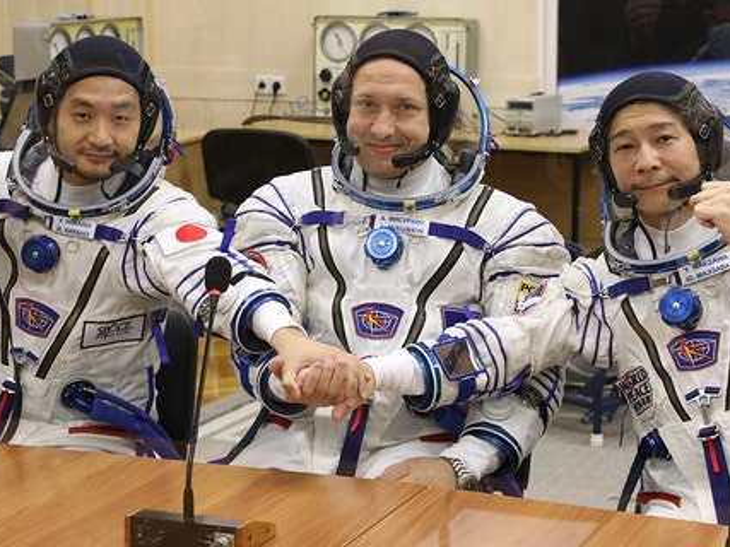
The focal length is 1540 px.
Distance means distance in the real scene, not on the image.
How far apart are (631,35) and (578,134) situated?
475 mm

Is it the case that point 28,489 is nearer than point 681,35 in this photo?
Yes

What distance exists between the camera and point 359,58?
9.25ft

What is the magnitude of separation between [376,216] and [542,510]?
33.3 inches

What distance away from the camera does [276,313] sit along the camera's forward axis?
96.4 inches

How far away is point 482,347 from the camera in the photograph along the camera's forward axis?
2499mm

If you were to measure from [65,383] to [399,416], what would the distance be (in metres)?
0.60

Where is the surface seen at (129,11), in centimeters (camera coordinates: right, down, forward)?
(-108, -120, 703)

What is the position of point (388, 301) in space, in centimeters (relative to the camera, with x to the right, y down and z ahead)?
(4, 5, 272)

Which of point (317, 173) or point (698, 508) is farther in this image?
point (317, 173)

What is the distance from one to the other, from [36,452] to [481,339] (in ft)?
2.39

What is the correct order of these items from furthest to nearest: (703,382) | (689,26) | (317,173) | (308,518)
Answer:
(689,26) > (317,173) > (703,382) > (308,518)

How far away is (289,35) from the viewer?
22.9 feet

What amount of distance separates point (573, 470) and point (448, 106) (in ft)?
6.04

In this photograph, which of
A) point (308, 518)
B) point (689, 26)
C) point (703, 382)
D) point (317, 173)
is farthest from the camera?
point (689, 26)

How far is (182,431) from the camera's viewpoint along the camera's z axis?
9.54 ft

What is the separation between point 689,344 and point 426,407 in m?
0.44

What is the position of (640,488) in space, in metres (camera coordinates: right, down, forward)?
(0.46, 0.36, 2.59)

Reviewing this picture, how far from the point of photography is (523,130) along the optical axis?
20.7ft

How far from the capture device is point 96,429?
2.76 meters

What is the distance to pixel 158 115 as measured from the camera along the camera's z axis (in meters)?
2.81

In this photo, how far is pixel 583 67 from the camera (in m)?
6.57

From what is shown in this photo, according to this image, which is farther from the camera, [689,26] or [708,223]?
[689,26]
